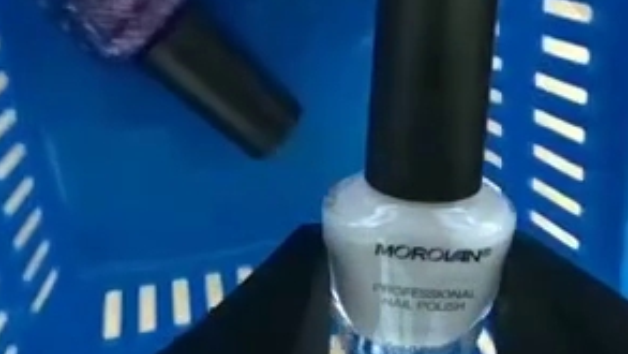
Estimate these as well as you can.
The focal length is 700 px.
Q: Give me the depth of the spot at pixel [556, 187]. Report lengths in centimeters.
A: 12.9 centimeters
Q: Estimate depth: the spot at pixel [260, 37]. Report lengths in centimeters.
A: 14.5 centimeters
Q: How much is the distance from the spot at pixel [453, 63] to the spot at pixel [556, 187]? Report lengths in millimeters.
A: 55 millimeters
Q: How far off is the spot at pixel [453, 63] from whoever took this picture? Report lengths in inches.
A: 3.3 inches
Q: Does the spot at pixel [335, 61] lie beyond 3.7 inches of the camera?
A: yep
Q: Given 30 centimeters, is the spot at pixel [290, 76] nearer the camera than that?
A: yep
